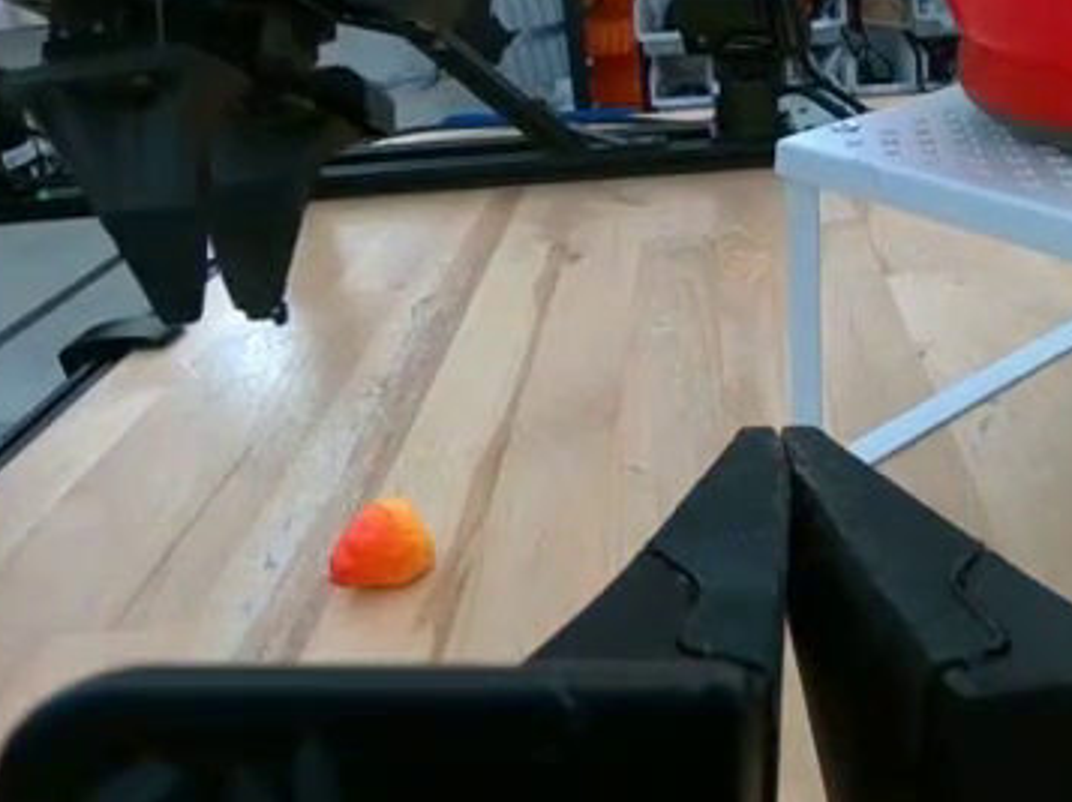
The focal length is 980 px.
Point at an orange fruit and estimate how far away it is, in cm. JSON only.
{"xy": [385, 548], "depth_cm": 33.6}
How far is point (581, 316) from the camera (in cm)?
53.2
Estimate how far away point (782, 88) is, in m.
0.747
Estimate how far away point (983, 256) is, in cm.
56.2
